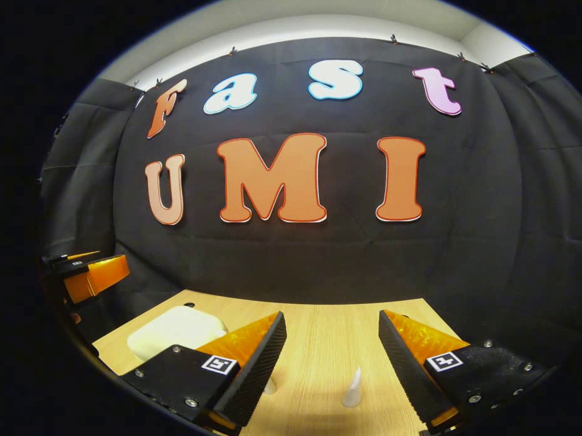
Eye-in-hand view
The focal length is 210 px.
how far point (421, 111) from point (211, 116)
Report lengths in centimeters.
around 73.3 cm

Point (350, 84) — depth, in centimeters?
around 49.8 cm

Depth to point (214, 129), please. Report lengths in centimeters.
around 61.5 cm

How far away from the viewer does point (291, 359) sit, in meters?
around 0.401 m

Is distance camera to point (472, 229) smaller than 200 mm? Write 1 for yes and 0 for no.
0

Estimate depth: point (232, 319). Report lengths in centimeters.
around 61.3 cm

